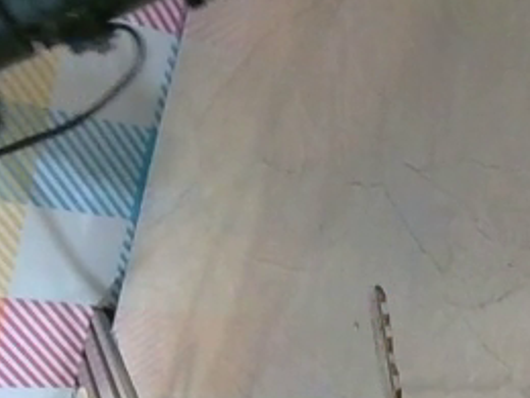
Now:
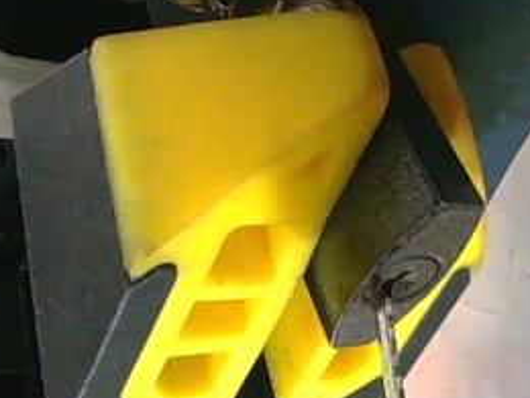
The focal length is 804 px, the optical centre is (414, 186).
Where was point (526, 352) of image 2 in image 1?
[328, 295]
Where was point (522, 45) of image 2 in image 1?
moved
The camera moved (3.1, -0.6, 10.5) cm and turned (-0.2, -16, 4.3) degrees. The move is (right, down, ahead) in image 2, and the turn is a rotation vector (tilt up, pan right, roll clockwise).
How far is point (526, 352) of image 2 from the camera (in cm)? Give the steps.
Match in image 1: (328, 295)
Lens distortion: small
Without the rotation = (328, 295) rotated by (0.2, 16, -4.3) degrees = (563, 291)
Shift in y = 291 − 352 = -61 px
Pixels from centre = 291 − 186 = 105 px
Depth = (focal length × move down − pixels from centre × move ahead) / shift = (804 × (-0.6) − 105 × 10.5) / (-61) = (-482.4 − 1102.5) / (-61) = -1584.9 / (-61) = 26.0 cm
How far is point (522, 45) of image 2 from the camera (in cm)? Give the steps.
Match in image 1: it moved, so can't triangulate
Estimated depth ≈ 11.5 cm
